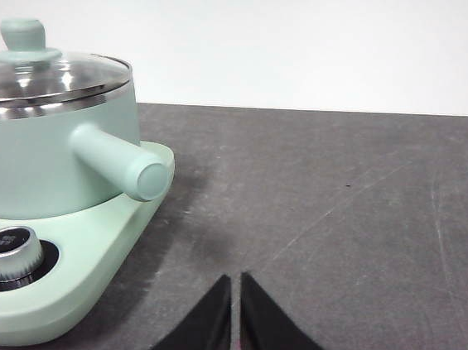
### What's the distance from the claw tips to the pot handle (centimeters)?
Roughly 14.0 centimetres

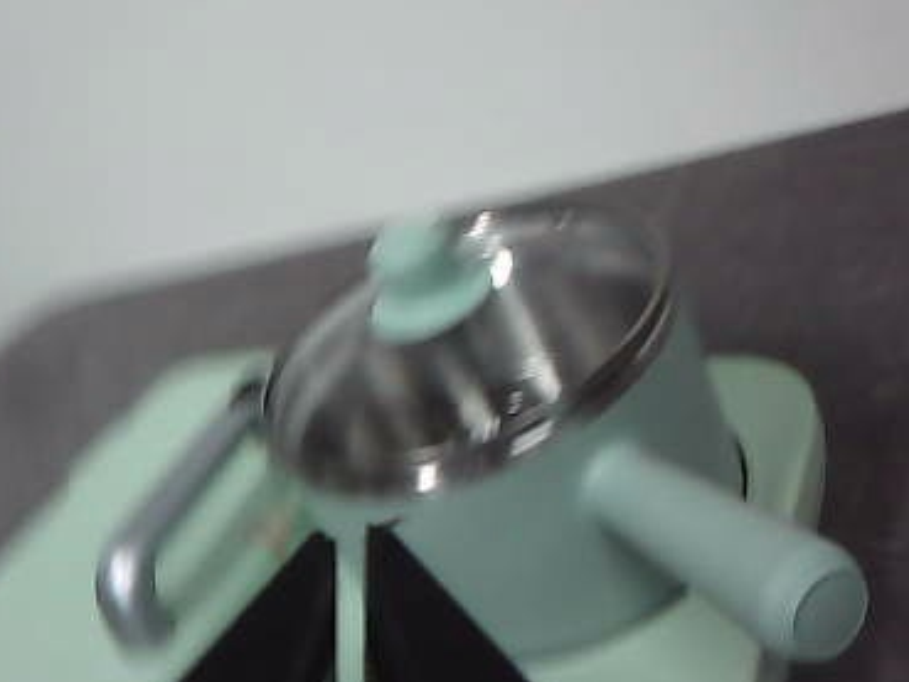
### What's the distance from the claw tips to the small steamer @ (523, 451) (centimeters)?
Roughly 21.6 centimetres

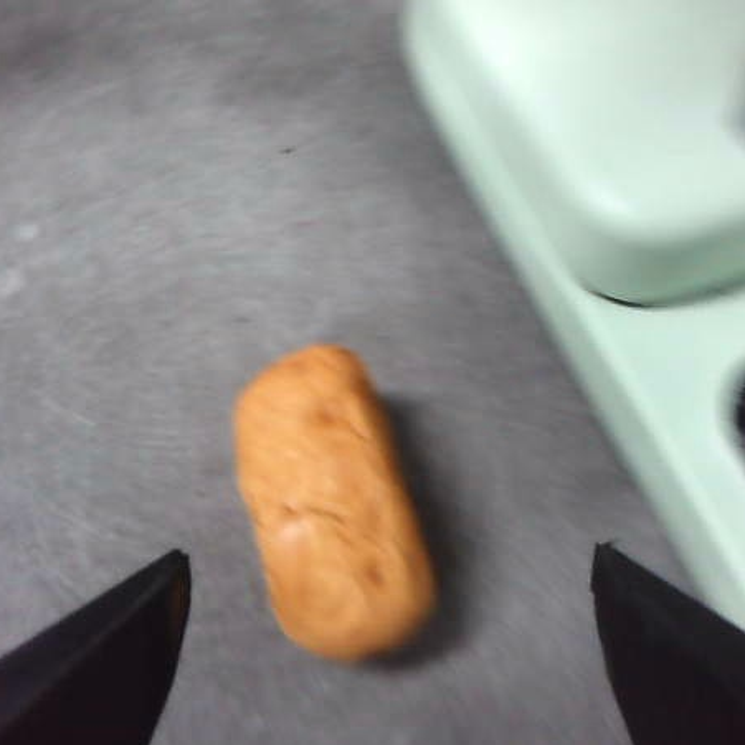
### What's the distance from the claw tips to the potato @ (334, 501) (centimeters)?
Roughly 8.6 centimetres

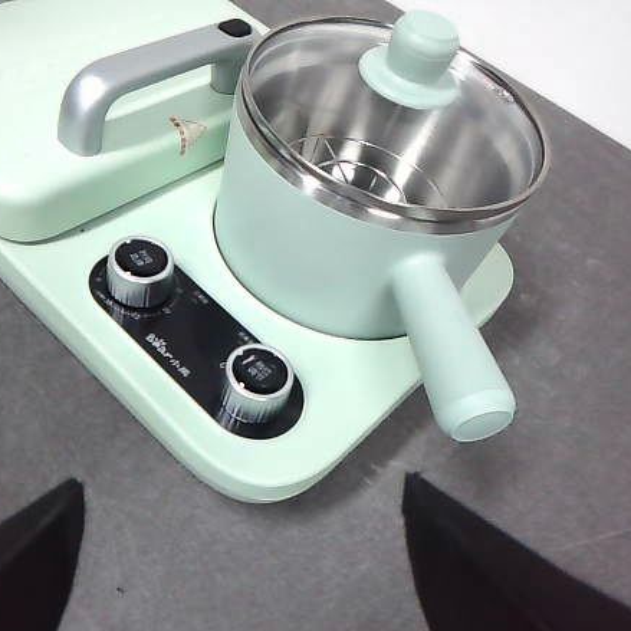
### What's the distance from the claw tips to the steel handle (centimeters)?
Roughly 27.7 centimetres

